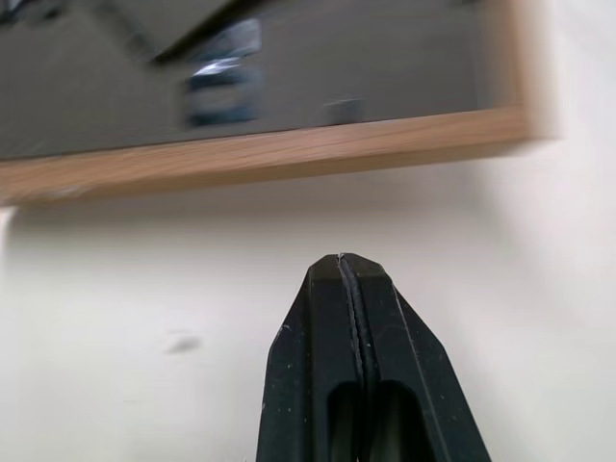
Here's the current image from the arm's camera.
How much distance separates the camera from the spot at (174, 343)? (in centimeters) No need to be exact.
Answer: 12 cm
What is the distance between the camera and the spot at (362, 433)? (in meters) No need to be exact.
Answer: 0.06 m
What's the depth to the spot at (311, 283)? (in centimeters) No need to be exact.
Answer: 7 cm
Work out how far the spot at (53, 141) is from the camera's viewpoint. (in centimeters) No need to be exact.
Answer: 12 cm
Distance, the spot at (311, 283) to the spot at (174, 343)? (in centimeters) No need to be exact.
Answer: 7 cm
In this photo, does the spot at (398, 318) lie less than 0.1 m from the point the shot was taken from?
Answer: yes
